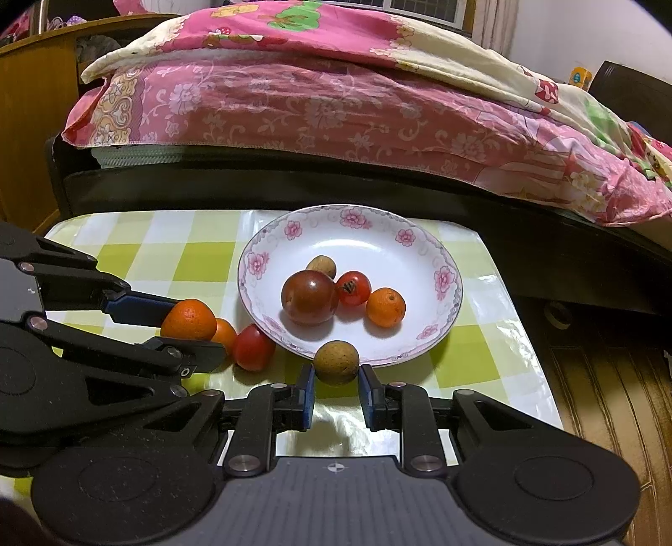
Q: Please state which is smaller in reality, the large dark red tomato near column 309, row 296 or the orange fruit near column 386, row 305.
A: orange fruit
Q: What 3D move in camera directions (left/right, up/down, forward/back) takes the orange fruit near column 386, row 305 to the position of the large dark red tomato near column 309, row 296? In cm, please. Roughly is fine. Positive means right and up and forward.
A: [-6, 1, -1]
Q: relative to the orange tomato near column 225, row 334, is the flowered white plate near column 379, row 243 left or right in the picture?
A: right
